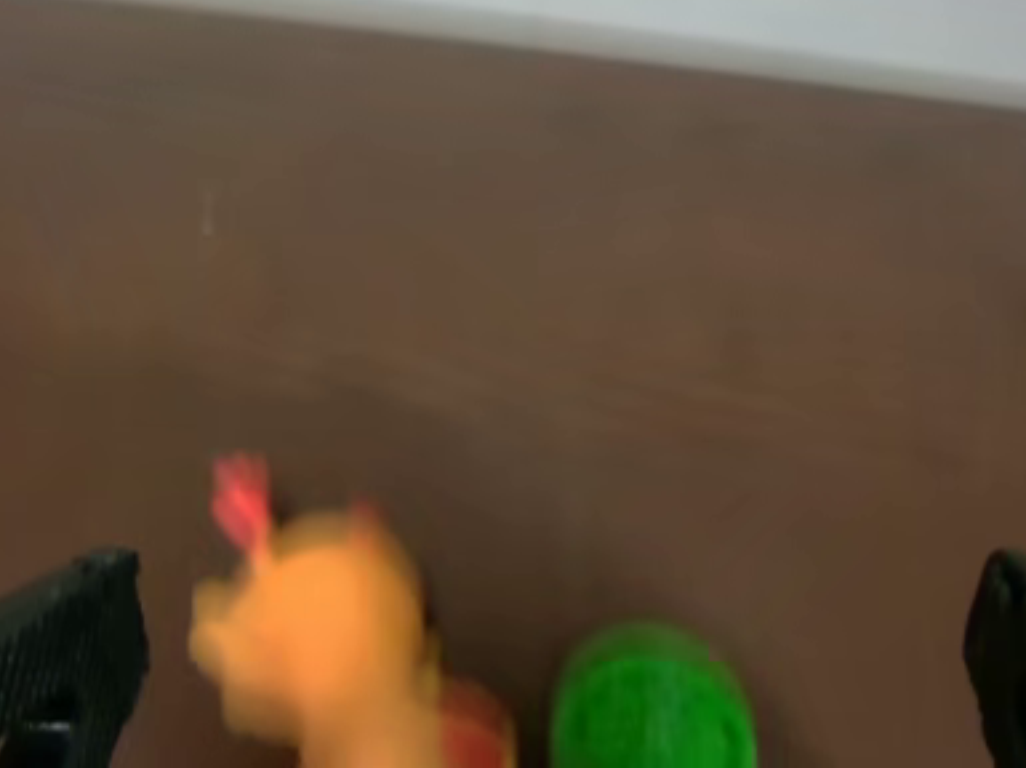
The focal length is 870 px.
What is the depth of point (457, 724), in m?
0.19
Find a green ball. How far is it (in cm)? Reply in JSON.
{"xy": [654, 713], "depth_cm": 21.4}
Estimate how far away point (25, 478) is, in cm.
27.8
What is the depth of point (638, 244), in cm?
40.9
